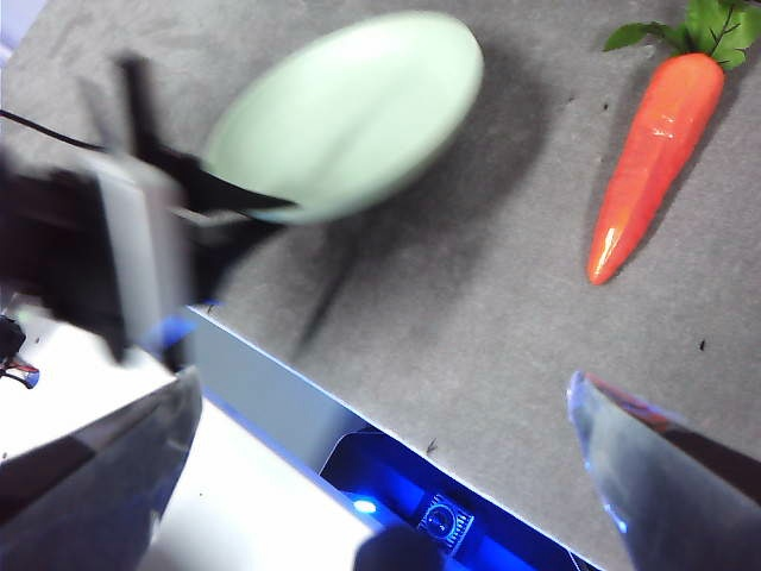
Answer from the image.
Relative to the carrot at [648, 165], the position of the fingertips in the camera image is lower.
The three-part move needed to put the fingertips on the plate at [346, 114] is 3.2 cm to the left, 4.5 cm up and 30.9 cm forward.
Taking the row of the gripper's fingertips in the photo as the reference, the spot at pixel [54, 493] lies below it.
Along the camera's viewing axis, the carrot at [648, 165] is 30.1 cm out.
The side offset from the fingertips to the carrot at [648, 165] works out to 14.5 cm to the right.
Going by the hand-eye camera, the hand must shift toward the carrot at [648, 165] up.
